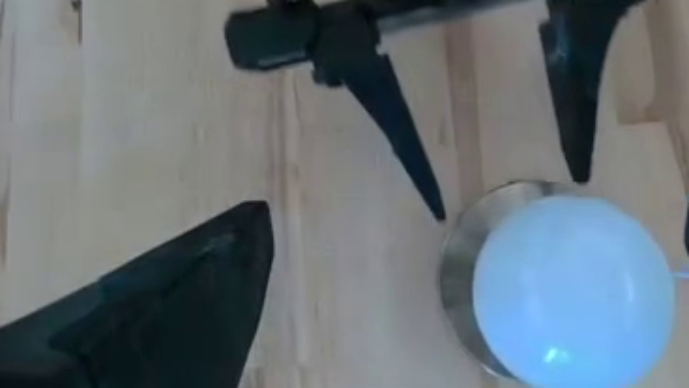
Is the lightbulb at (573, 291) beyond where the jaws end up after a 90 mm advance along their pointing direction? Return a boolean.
false

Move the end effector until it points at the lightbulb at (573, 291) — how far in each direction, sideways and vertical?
right by 32 mm, down by 45 mm

